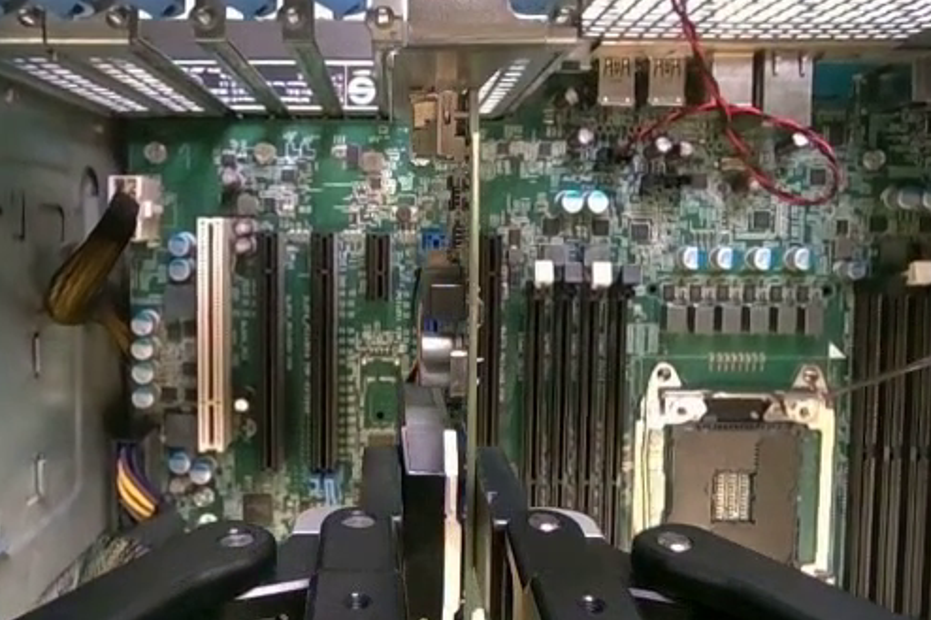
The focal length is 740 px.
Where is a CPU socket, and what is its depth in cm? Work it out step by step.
Position in the image: (735, 472)
Opposite edges: (634, 470), (834, 473)
Size in the image = √((834 − 634)² + (473 − 470)²) = 200 px
Physical size ≈ 7.7 cm
Distance = focal length × physical size ÷ size in the image = 740 × 7.7 ÷ 200 = 28.5 cm
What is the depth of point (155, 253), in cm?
28.3
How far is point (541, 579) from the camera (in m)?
0.09
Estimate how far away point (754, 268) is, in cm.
27.6
